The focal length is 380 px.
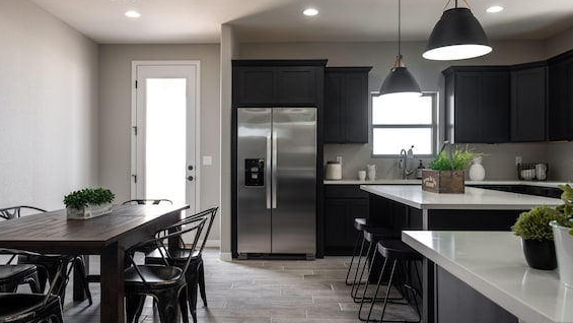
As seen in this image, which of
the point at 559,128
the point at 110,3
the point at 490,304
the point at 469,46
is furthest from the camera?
the point at 559,128

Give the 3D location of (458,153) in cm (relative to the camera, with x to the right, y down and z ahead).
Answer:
(136, -6, 304)

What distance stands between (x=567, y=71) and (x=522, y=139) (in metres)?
0.91

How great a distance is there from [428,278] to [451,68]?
4.21 m

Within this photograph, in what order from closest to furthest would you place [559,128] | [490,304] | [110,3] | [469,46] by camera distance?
1. [490,304]
2. [469,46]
3. [110,3]
4. [559,128]

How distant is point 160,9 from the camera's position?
13.4ft

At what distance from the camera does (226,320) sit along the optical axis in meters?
2.74

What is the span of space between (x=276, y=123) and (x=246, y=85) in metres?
0.59

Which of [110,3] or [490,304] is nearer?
[490,304]

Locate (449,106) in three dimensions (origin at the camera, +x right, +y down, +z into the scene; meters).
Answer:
(2.17, -0.74, 5.15)

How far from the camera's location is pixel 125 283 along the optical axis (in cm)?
206

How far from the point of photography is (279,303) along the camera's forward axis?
310 centimetres

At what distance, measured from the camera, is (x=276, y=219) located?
15.0 ft

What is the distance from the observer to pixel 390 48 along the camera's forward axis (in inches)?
210

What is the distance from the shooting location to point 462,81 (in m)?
5.01

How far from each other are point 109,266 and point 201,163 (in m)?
3.43

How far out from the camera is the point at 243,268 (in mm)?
4146

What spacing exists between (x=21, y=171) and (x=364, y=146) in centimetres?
410

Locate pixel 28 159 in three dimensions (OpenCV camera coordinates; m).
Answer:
(-2.65, -0.02, 3.79)

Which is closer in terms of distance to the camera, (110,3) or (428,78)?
(110,3)

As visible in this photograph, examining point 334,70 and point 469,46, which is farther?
point 334,70

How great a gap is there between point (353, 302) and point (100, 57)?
15.3ft

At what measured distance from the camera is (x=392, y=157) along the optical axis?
5356mm
